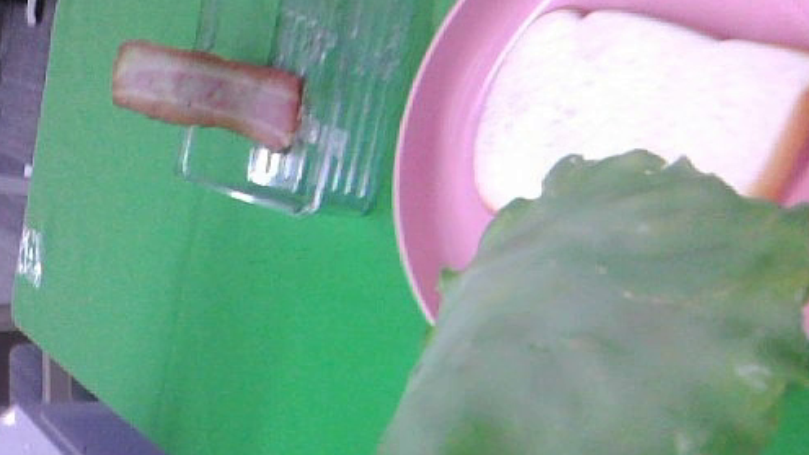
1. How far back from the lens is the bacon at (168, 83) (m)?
0.482
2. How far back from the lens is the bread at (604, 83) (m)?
0.326
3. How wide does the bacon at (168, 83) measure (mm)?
42
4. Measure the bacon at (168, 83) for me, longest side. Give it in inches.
4.5
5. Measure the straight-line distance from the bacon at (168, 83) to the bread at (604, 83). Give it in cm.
26.8
